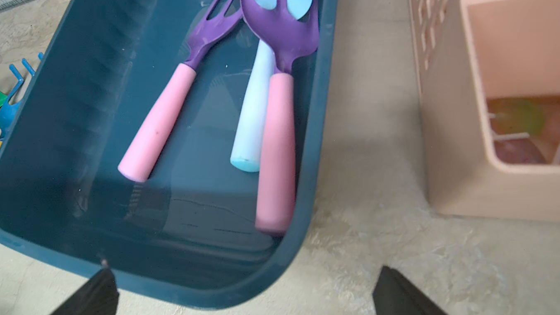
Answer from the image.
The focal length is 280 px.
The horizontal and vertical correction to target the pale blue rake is 0.2 in to the right and 0.3 in up.
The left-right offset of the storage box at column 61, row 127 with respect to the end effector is 6.7 in to the left.
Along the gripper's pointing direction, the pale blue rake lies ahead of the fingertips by 5.3 in.
